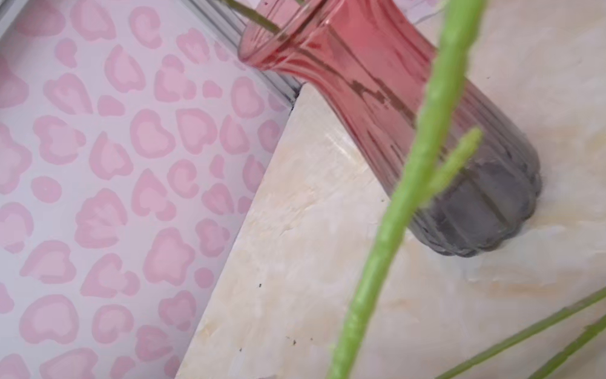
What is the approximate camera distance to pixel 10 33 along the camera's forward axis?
56.0 centimetres

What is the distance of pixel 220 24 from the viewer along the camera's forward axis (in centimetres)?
74.7

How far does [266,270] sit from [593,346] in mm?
368

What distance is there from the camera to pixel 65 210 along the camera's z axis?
58.1 cm

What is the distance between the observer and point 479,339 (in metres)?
0.273

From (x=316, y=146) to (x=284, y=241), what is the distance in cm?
15.1

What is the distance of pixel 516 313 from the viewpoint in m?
0.265

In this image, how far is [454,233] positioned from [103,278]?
51.7 cm

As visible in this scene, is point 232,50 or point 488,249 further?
point 232,50

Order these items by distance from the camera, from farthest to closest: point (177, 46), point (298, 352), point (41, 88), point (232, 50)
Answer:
1. point (232, 50)
2. point (177, 46)
3. point (41, 88)
4. point (298, 352)

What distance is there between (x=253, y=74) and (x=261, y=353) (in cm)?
52.2

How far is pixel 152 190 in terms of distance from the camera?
660mm

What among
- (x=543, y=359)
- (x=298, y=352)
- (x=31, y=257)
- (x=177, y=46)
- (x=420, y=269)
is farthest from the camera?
(x=177, y=46)

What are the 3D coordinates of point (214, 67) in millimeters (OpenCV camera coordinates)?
(-155, -193, 754)

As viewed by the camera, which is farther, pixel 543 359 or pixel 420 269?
pixel 420 269

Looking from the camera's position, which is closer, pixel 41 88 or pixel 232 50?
pixel 41 88

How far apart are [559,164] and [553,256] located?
71 mm

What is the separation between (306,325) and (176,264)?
335mm

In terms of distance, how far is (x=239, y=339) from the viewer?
48.2 centimetres

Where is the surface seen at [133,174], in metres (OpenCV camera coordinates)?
(-0.265, -0.018, 0.646)

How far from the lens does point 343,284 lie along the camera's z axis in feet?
1.322

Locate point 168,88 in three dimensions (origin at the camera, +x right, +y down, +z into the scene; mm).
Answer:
(-220, -149, 699)

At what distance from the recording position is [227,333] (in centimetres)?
51.1
